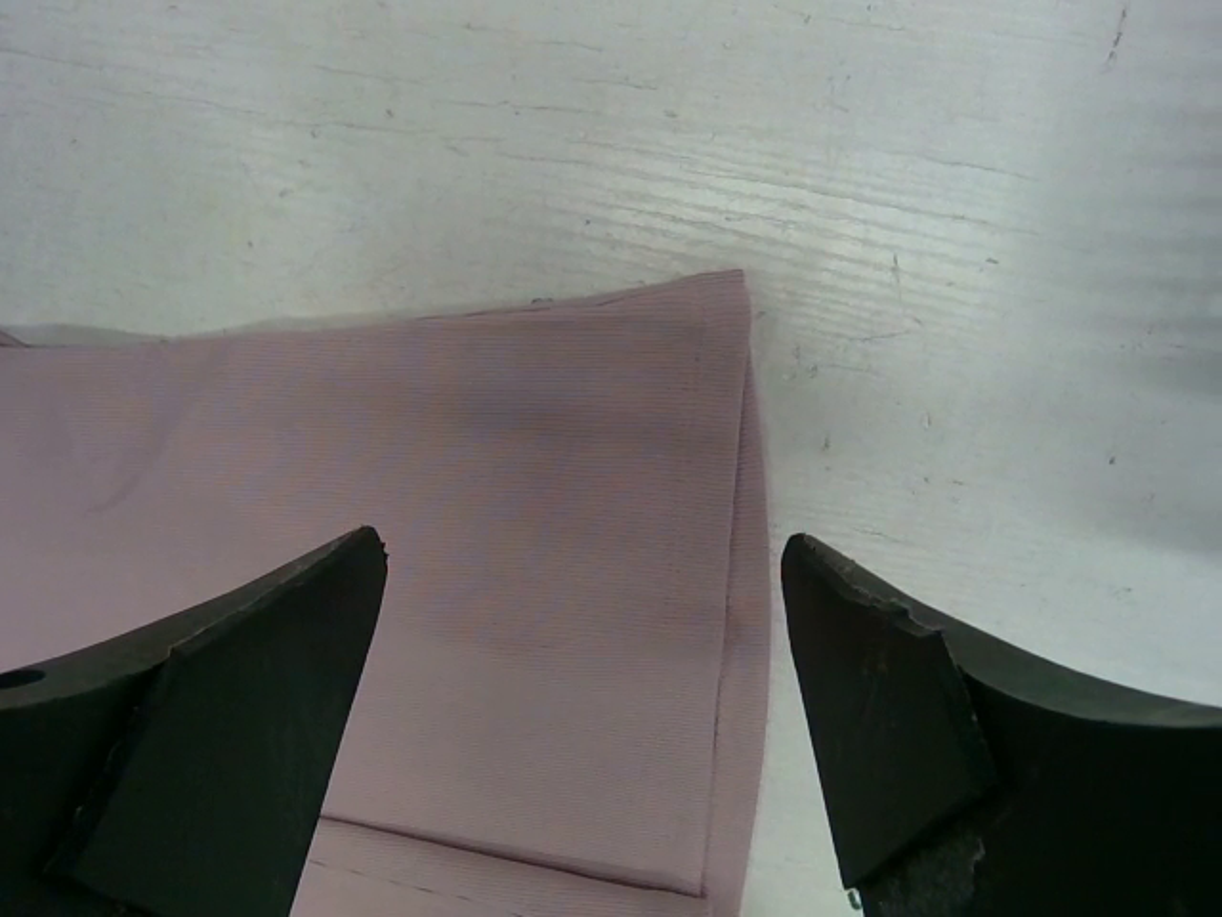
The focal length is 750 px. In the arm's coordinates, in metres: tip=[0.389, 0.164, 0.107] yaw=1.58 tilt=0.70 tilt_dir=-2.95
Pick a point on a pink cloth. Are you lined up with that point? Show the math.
Pink cloth: pixel (554, 753)
Spot straight below the gripper: (635, 465)
Gap right in the image ≈ -0.028 m
Gap up in the image ≈ -0.107 m
Image right, in the arm's axes = (cos(yaw), sin(yaw)) = (cos(1.58), sin(1.58)) = (-0.009, 1.000)
Image up, in the arm's axes = (-sin(yaw), cos(yaw)) = (-1.000, -0.009)
Move = gap right × image right + gap up × image up = -0.028 × (-0.009, 1.000) + (-0.107) × (-1.000, -0.009) = (0.107, -0.027) m
New position = tip + move = (0.389, 0.164) + (0.107, -0.027) = (0.496, 0.137) m
Distance to move = √(0.107² + (-0.027)²) = 0.110 m
Lined up (within 0.02 m)? 0.110 ≥ 0.02, so no
